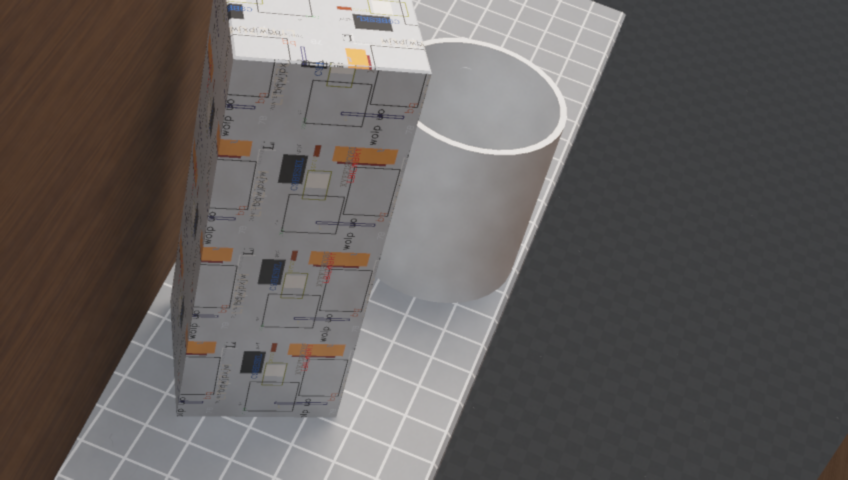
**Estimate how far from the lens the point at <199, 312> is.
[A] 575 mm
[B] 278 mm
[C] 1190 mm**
A

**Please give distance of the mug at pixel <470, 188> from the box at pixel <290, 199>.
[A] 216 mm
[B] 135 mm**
B

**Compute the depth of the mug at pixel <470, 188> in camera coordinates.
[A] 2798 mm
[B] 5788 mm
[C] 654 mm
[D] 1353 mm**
C

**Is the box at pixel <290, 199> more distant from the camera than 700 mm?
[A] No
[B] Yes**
A

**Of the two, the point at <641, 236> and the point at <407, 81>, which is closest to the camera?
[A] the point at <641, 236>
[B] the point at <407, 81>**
B

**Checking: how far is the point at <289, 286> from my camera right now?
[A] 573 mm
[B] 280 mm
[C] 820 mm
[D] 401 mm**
A

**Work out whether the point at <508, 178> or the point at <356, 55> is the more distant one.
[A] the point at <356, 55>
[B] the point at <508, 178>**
B

